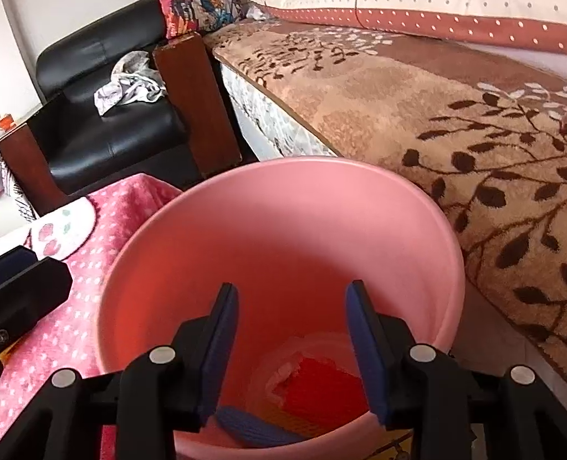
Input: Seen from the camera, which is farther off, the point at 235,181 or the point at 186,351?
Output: The point at 235,181, it's more distant.
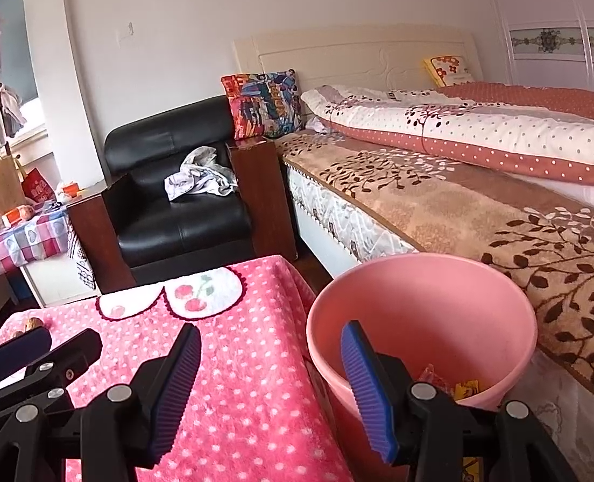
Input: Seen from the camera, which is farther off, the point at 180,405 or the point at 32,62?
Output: The point at 32,62, it's more distant.
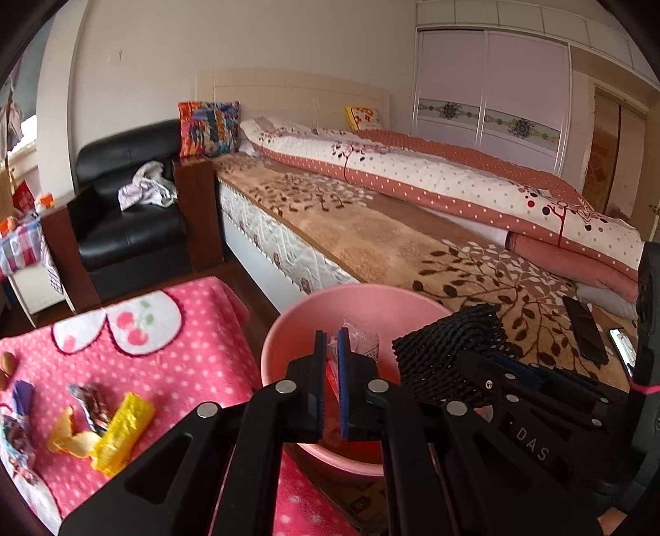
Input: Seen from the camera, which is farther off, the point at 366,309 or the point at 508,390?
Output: The point at 366,309, it's more distant.
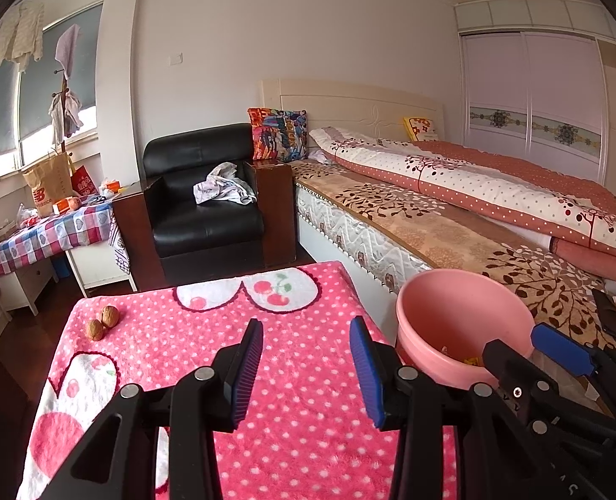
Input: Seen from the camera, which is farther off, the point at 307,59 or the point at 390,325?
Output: The point at 307,59, it's more distant.
